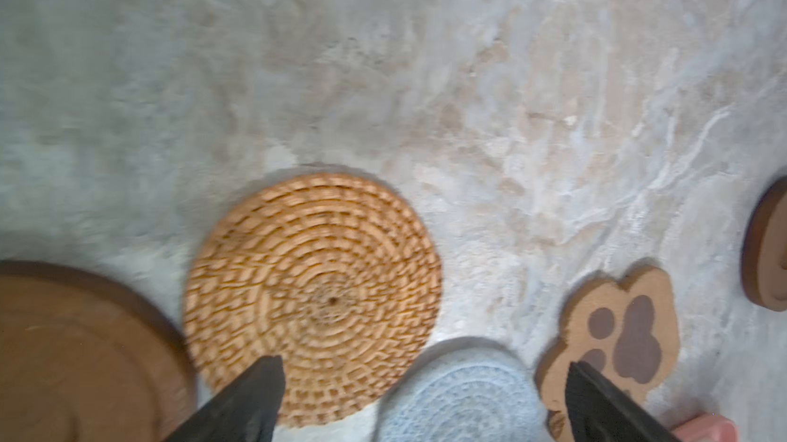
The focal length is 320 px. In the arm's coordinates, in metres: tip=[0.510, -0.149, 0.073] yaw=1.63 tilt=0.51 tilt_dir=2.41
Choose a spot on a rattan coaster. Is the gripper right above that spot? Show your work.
Rattan coaster: pixel (312, 296)
Going straight down, the gripper lands at: (378, 294)
Gap right in the picture ≈ -0.028 m
Gap up in the picture ≈ 0.004 m
Picture right, in the arm's axes = (cos(yaw), sin(yaw)) = (cos(1.63), sin(1.63)) = (-0.059, 0.998)
Picture up, in the arm's axes = (-sin(yaw), cos(yaw)) = (-0.998, -0.059)
Move = gap right · picture right + gap up · picture up = -0.028 · (-0.059, 0.998) + 0.004 · (-0.998, -0.059) = (-0.002, -0.028) m
Goal = tip + move = (0.510, -0.149) + (-0.002, -0.028) = (0.508, -0.177) m
Distance to move = √((-0.002)² + (-0.028)²) = 0.028 m
Lined up (within 0.02 m)? 0.028 ≥ 0.02, so no
